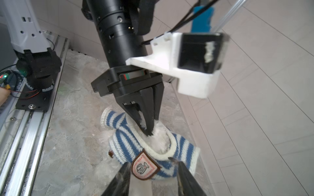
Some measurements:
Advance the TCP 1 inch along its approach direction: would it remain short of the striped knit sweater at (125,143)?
Yes
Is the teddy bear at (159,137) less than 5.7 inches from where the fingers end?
Yes
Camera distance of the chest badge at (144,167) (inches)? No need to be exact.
6
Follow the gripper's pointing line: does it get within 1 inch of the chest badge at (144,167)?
No
